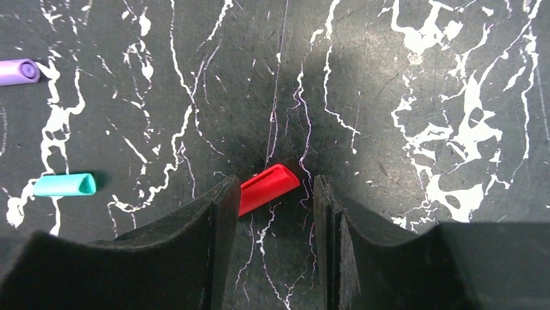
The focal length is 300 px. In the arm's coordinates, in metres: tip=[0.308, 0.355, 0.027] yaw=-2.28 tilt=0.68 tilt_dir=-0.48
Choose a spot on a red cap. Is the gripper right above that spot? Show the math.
Red cap: pixel (265, 187)
Where the gripper would land: (276, 181)
Gap right in the image ~ -0.005 m
Gap up in the image ~ -0.004 m
Image right, in the arm's axes = (cos(yaw), sin(yaw)) = (cos(-2.28), sin(-2.28)) = (-0.651, -0.759)
Image up, in the arm's axes = (-sin(yaw), cos(yaw)) = (0.759, -0.651)
Move = gap right * image right + gap up * image up = -0.005 * (-0.651, -0.759) + (-0.004) * (0.759, -0.651) = (0.000, 0.006) m
New position = tip + move = (0.308, 0.355) + (0.000, 0.006) = (0.308, 0.361) m
Distance to move = sqrt(0.000**2 + 0.006**2) = 0.006 m
Lined up (within 0.02 m)? 0.006 < 0.02, so yes
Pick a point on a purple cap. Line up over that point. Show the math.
Purple cap: pixel (16, 71)
Where the gripper would land: (276, 181)
Gap right in the image ~ -0.135 m
Gap up in the image ~ 0.053 m
Image right, in the arm's axes = (cos(yaw), sin(yaw)) = (cos(-2.28), sin(-2.28)) = (-0.651, -0.759)
Image up, in the arm's axes = (-sin(yaw), cos(yaw)) = (0.759, -0.651)
Move = gap right * image right + gap up * image up = -0.135 * (-0.651, -0.759) + 0.053 * (0.759, -0.651) = (0.128, 0.068) m
New position = tip + move = (0.308, 0.355) + (0.128, 0.068) = (0.436, 0.423) m
Distance to move = sqrt(0.128**2 + 0.068**2) = 0.145 m
Lined up before moving (within 0.02 m)? 0.145 >= 0.02, so no
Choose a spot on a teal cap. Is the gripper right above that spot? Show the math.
Teal cap: pixel (65, 184)
Where the gripper would land: (276, 181)
Gap right in the image ~ -0.120 m
Gap up in the image ~ -0.008 m
Image right, in the arm's axes = (cos(yaw), sin(yaw)) = (cos(-2.28), sin(-2.28)) = (-0.651, -0.759)
Image up, in the arm's axes = (-sin(yaw), cos(yaw)) = (0.759, -0.651)
Move = gap right * image right + gap up * image up = -0.120 * (-0.651, -0.759) + (-0.008) * (0.759, -0.651) = (0.072, 0.096) m
New position = tip + move = (0.308, 0.355) + (0.072, 0.096) = (0.380, 0.451) m
Distance to move = sqrt(0.072**2 + 0.096**2) = 0.120 m
Lined up (within 0.02 m)? 0.120 >= 0.02, so no
